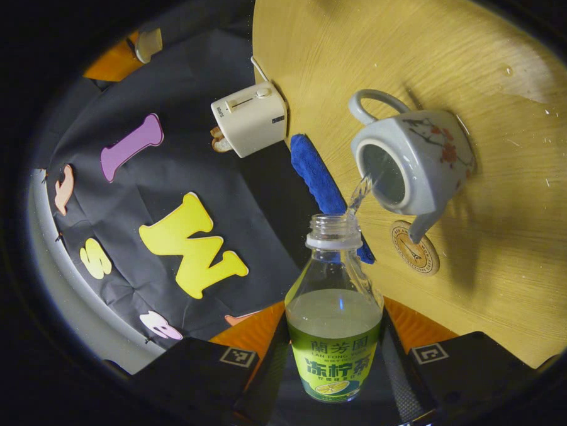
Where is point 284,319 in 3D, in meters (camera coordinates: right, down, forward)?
(-0.004, 0.078, 0.113)

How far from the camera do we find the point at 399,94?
0.126 meters

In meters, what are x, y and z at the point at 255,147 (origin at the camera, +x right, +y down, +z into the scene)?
(-0.076, -0.184, 0.477)

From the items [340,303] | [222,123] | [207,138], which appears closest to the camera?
[340,303]

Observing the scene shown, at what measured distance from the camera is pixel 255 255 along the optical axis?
1.921ft

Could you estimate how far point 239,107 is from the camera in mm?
342

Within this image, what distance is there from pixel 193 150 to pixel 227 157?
0.386ft

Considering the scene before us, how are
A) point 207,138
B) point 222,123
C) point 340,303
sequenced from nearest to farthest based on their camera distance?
1. point 340,303
2. point 222,123
3. point 207,138

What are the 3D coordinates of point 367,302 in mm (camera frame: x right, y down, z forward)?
(43, 56, 91)

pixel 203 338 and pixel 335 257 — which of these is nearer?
pixel 335 257

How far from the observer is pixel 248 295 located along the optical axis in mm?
611

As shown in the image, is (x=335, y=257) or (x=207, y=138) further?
(x=207, y=138)

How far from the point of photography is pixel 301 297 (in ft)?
0.338

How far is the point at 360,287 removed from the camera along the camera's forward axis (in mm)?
95

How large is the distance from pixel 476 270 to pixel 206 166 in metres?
0.632

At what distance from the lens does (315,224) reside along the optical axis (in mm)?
104

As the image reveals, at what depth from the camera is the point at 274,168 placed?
56.3 centimetres

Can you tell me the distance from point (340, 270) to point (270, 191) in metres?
0.484

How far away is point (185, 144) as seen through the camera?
0.531 meters

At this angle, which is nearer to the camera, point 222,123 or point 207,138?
point 222,123

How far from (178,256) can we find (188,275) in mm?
79

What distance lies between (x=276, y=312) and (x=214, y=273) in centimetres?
53.5

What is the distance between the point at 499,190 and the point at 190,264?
0.705 metres
